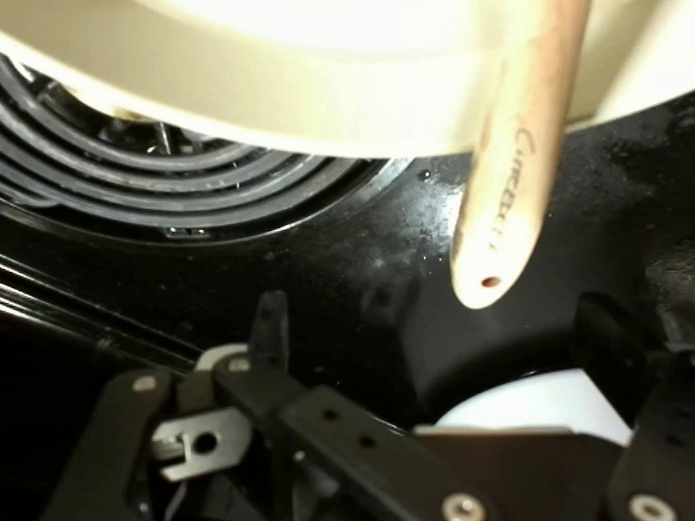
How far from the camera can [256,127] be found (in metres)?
0.137

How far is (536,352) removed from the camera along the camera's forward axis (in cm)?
39.3

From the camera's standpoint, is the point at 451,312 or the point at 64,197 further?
the point at 451,312

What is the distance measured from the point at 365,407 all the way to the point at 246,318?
0.165 meters

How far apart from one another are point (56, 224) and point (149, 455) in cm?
19.0

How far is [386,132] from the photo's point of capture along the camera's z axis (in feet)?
0.475

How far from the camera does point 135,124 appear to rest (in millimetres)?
202

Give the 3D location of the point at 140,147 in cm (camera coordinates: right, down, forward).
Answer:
(-8.2, -4.5, 20.9)

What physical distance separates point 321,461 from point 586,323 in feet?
0.337

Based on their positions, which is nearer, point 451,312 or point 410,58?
point 410,58

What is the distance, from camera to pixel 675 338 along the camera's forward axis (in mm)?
392

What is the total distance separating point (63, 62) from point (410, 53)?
0.092 m

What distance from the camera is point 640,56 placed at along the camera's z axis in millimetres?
142

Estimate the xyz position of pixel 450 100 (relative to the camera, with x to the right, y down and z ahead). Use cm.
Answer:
(2.9, -4.5, 14.9)

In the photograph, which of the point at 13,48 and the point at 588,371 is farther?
the point at 588,371

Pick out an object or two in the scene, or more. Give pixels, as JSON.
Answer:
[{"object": "stick", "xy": [509, 203]}]

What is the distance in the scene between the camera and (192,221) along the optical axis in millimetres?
240

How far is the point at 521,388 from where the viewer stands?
382 mm
